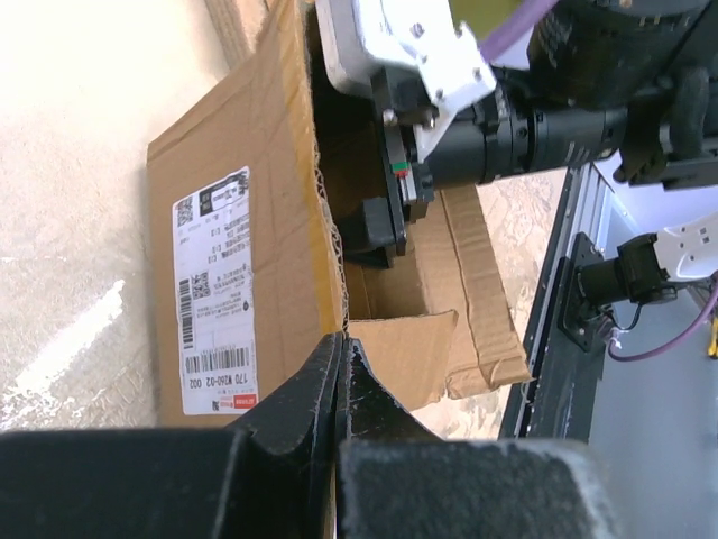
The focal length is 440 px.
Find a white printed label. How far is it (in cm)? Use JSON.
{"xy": [210, 221], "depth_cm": 22.8}
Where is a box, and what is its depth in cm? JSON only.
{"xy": [250, 285], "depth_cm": 19.8}
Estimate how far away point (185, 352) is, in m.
0.237
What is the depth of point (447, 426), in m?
0.438
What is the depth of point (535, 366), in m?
0.557
